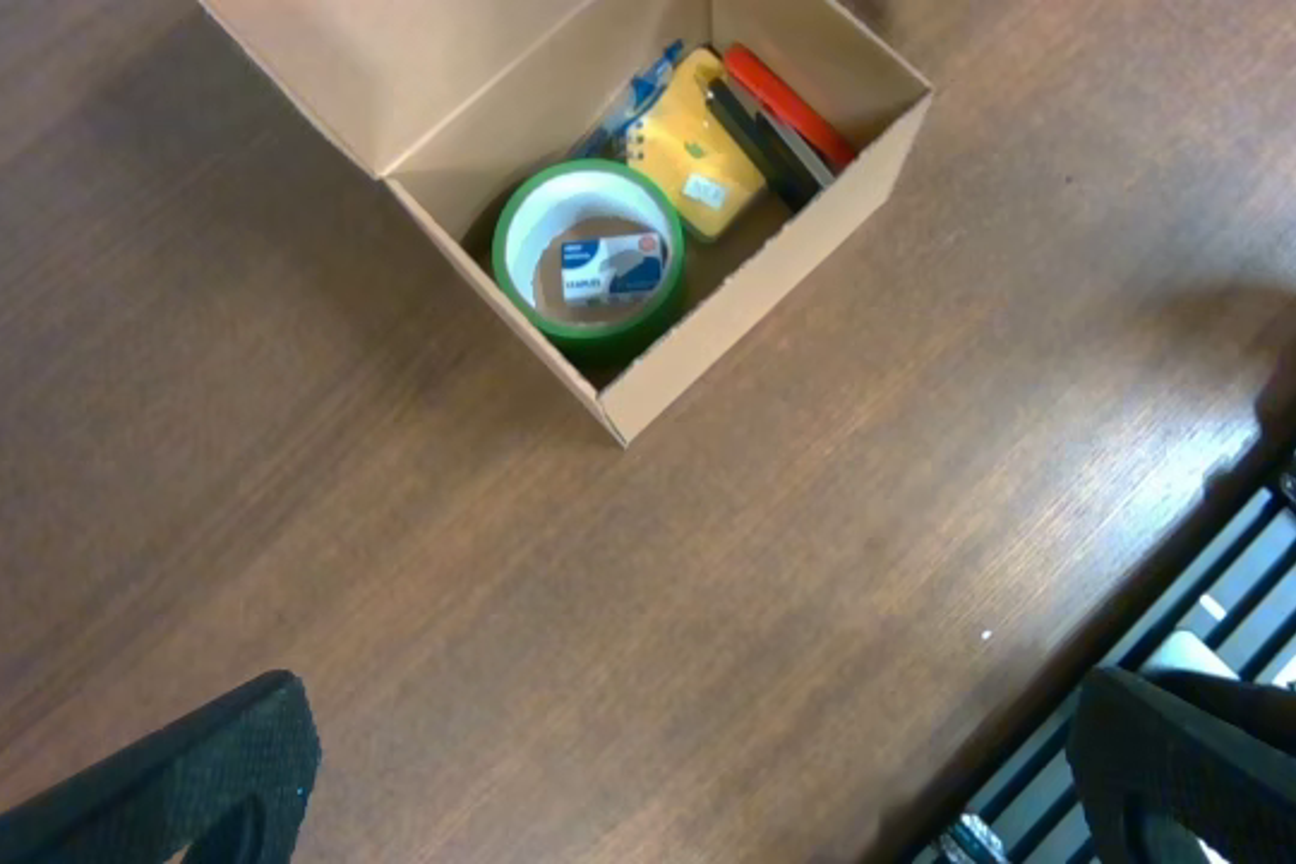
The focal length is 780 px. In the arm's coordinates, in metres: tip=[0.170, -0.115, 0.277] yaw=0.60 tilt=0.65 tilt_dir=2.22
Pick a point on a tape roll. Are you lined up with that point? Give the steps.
Tape roll: pixel (586, 190)
Going straight down, the gripper lands at: (721, 620)
Error right in the picture ≈ -0.066 m
Error up in the picture ≈ 0.206 m
Picture right, in the arm's axes = (cos(yaw), sin(yaw)) = (cos(0.60), sin(0.60)) = (0.825, 0.565)
Picture up, in the arm's axes = (-sin(yaw), cos(yaw)) = (-0.565, 0.825)
Move = error right × picture right + error up × picture up = -0.066 × (0.825, 0.565) + 0.206 × (-0.565, 0.825) = (-0.171, 0.133) m
Target = tip + move = (0.170, -0.115) + (-0.171, 0.133) = (-0.001, 0.018) m
Length of the move = √((-0.171)² + 0.133²) = 0.217 m
Lined up (within 0.02 m)? 0.217 ≥ 0.02, so no
